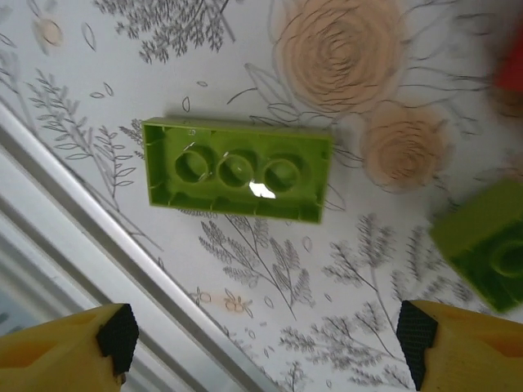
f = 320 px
**Question:** If this image had been mistakenly mirrored left-to-right, on which side of the upturned green brick seen at [237, 171] would the aluminium rail seen at [65, 229] appear, right or left?
**Answer:** right

**Question:** Putting the aluminium rail seen at [65, 229] and the upturned green brick seen at [237, 171] in a lunchbox without changing their sideways order in the image, on which side does the aluminium rail seen at [65, 229] end up: right or left?
**Answer:** left

